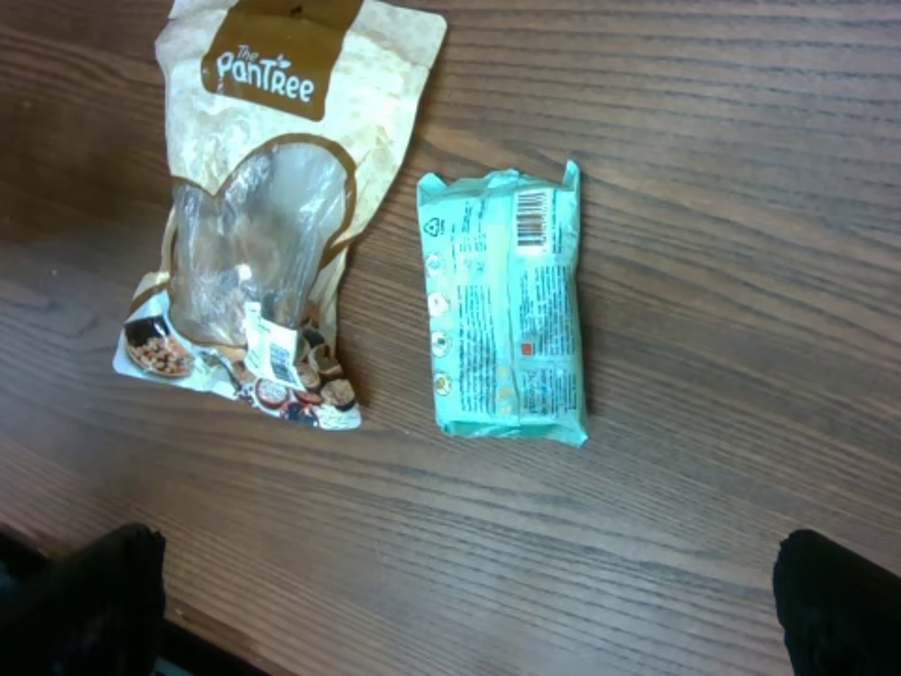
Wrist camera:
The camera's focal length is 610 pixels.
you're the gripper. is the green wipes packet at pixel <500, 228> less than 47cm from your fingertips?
Yes.
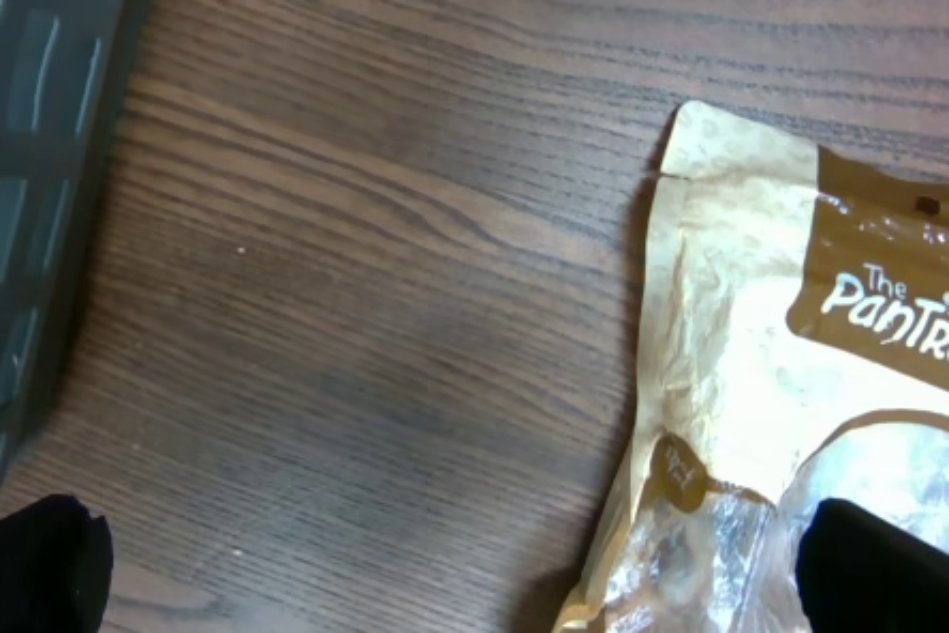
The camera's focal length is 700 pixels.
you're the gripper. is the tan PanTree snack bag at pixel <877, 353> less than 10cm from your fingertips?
No.
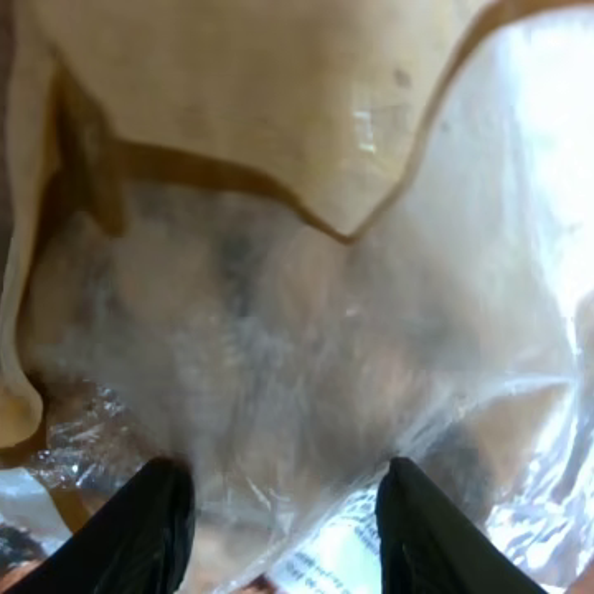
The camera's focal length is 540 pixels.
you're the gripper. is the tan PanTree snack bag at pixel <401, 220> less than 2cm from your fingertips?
No.
